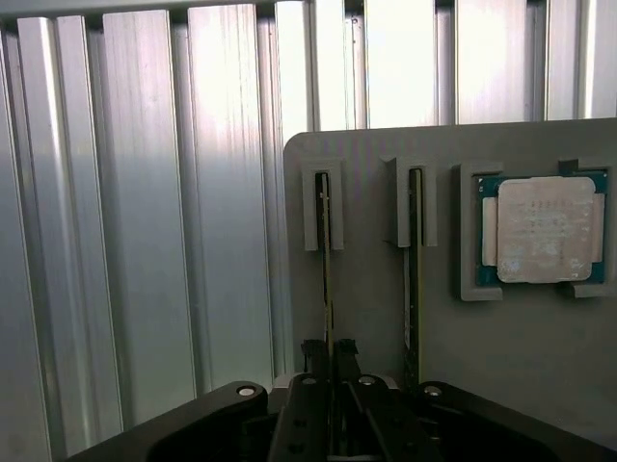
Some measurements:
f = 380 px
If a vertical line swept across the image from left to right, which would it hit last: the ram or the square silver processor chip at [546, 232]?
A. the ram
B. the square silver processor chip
B

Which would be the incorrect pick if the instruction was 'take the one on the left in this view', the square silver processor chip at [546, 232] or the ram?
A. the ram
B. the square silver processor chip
B

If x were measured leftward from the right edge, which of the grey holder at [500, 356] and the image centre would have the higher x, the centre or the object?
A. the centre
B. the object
A

